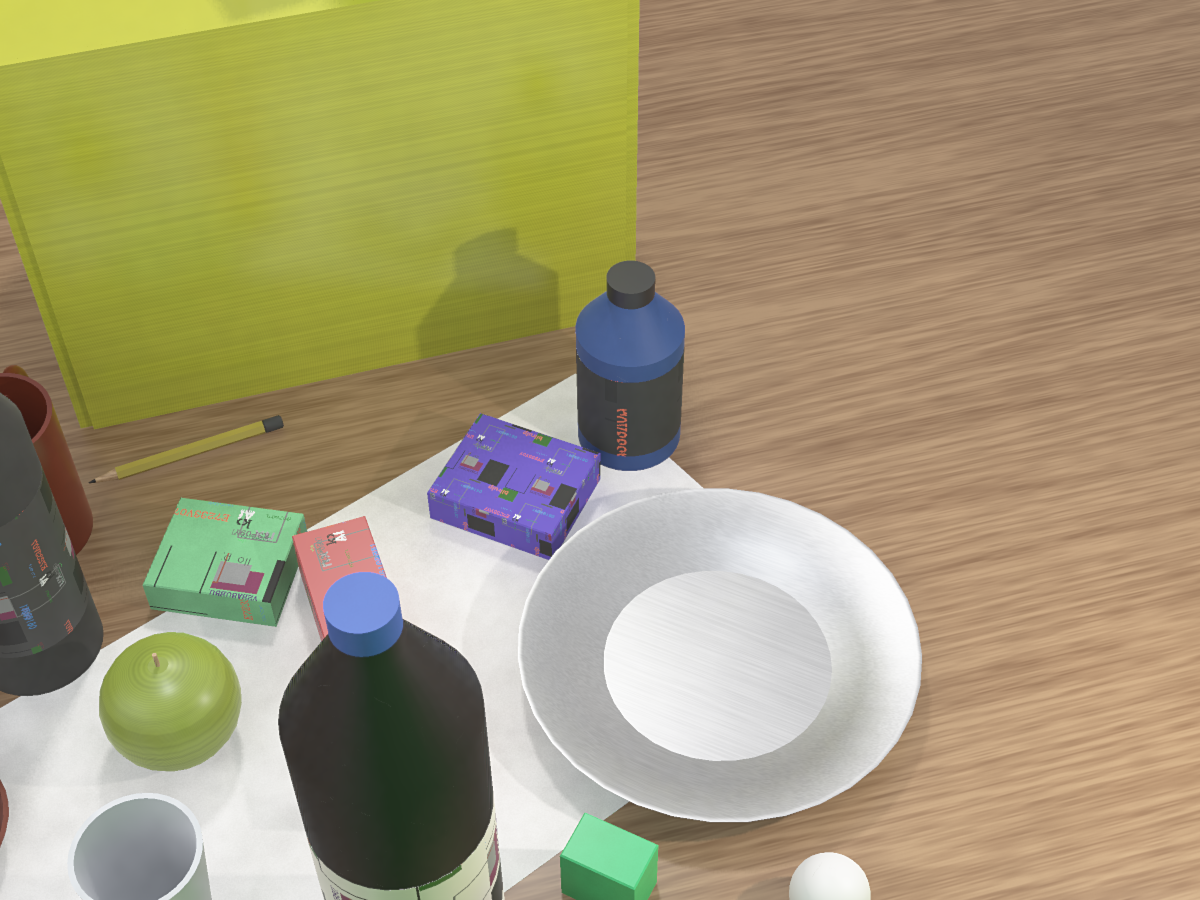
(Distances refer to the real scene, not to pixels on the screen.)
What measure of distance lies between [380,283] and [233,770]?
340mm

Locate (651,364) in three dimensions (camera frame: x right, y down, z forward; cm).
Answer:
(3.2, -5.3, 104.7)

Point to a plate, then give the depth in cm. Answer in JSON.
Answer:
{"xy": [719, 655], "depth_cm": 101.7}

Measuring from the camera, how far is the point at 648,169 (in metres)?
1.326

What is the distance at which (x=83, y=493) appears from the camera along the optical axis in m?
1.074

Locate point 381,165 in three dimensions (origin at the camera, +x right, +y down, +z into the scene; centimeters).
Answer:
(-13.6, -17.8, 105.6)

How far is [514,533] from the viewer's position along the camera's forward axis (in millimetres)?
1065

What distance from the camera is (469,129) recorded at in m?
1.056

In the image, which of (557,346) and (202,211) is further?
(557,346)

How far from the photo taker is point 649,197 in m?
1.304

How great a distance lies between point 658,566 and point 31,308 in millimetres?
509

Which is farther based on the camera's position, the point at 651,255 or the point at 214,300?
the point at 651,255

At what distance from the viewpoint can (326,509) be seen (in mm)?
1100

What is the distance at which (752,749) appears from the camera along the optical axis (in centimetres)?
97.4

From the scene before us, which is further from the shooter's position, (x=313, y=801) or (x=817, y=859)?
(x=817, y=859)

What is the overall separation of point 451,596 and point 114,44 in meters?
0.380

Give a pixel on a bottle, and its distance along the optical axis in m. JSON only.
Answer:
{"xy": [390, 756], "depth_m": 0.689}

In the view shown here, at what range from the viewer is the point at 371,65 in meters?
1.000

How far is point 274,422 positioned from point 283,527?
10.9cm
